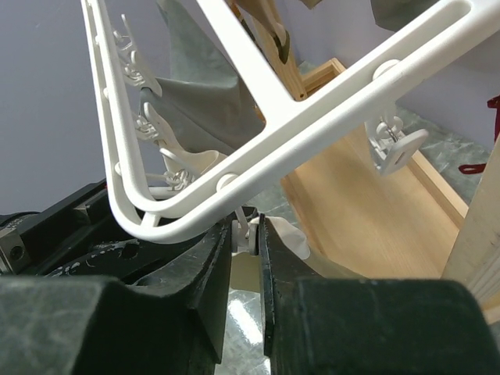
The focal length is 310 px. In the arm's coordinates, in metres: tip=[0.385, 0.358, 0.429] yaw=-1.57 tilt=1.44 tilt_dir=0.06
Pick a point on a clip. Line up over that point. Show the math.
Clip: pixel (244, 227)
Spot straight below the gripper: (245, 224)
Error right in the image ≈ -0.004 m
Error up in the image ≈ 0.002 m
Image right, in the arm's axes = (cos(yaw), sin(yaw)) = (cos(-1.57), sin(-1.57)) = (0.001, -1.000)
Image up, in the arm's axes = (-sin(yaw), cos(yaw)) = (1.000, 0.001)
Move = error right × image right + error up × image up = -0.004 × (0.001, -1.000) + 0.002 × (1.000, 0.001) = (0.002, 0.004) m
Target = tip + move = (0.385, 0.358) + (0.002, 0.004) = (0.387, 0.362) m
Length of the move = √(0.002² + 0.004²) = 0.004 m
Lined up already (within 0.02 m)? 0.004 < 0.02, so yes
